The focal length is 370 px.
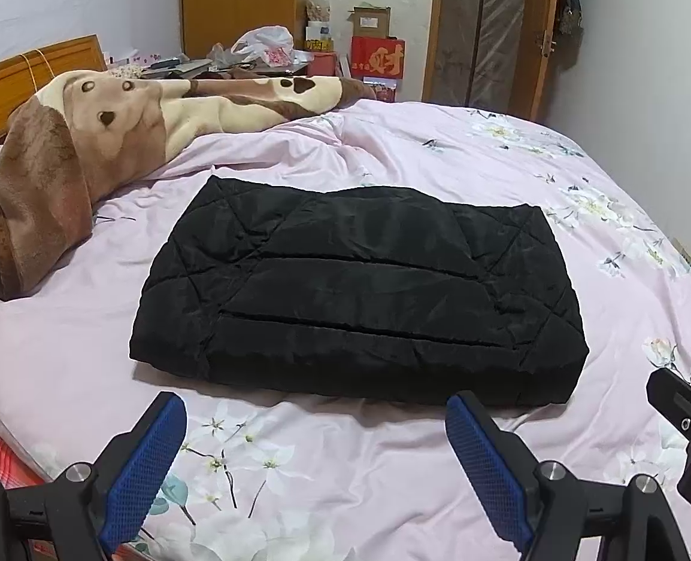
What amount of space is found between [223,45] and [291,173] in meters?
1.800

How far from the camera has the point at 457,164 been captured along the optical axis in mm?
868

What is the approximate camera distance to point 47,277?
44.1 cm

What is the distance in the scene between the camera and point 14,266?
1.258 feet

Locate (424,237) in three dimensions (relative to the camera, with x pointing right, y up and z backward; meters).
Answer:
(0.082, 0.045, -0.381)

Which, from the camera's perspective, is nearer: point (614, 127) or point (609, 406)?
point (609, 406)

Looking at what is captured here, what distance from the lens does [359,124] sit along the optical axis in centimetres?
94.2

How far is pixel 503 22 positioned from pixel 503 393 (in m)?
3.176

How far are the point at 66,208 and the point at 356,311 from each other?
0.494 metres

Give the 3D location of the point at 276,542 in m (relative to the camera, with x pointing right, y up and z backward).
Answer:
(-0.050, -0.200, -0.228)

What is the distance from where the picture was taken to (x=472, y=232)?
1.278 ft

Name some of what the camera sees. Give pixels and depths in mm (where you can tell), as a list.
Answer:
- door (545, 5)
- black quilted garment (358, 287): 351 mm
- pink floral bed cover (322, 479): 279 mm

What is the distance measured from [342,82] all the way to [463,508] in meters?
1.217

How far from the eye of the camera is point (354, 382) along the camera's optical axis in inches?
12.80

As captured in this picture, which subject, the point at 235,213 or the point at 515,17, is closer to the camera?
the point at 235,213

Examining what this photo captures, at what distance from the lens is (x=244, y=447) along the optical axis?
290mm

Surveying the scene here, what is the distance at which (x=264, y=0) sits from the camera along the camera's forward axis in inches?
69.36

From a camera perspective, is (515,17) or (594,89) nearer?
(594,89)
